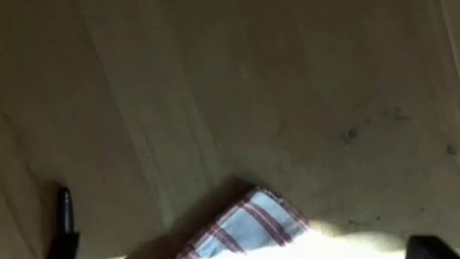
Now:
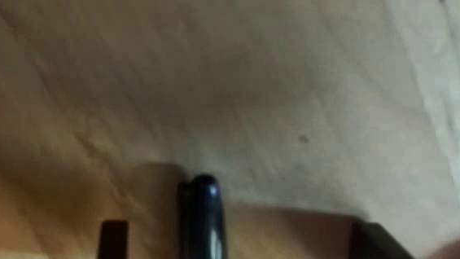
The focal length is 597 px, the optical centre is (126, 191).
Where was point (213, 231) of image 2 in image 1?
[67, 214]
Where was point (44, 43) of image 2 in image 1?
[14, 127]
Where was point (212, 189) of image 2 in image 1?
[66, 195]
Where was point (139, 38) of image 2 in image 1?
[47, 132]
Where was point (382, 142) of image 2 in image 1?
[131, 188]
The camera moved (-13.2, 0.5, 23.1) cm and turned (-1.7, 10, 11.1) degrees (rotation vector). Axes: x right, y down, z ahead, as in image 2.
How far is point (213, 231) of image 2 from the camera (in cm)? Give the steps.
In image 1: (67, 214)
Lens distortion: small
Without the rotation = (67, 214) rotated by (1.7, -10, -11.1) degrees = (-36, 218)
Parallax in x = -36 - 213 = -249 px
Pixels from centre = -36 - 126 = -162 px
Depth = (focal length * move right - pixels from centre * move ahead) / parallax = (597 * (-13.2) - (-162) * 23.1) / (-249) = (-7880.4 - (-3742.2)) / (-249) = -4138.2 / (-249) = 16.6 cm
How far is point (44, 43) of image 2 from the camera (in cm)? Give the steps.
In image 1: (14, 127)
Lens distortion: small
Without the rotation = (14, 127) rotated by (1.7, -10, -11.1) degrees = (-111, 140)
Parallax in x = -111 - 44 = -155 px
Pixels from centre = -111 - 126 = -237 px
Depth = (focal length * move right - pixels from centre * move ahead) / parallax = (597 * (-13.2) - (-237) * 23.1) / (-155) = (-7880.4 - (-5474.7)) / (-155) = -2405.7 / (-155) = 15.5 cm
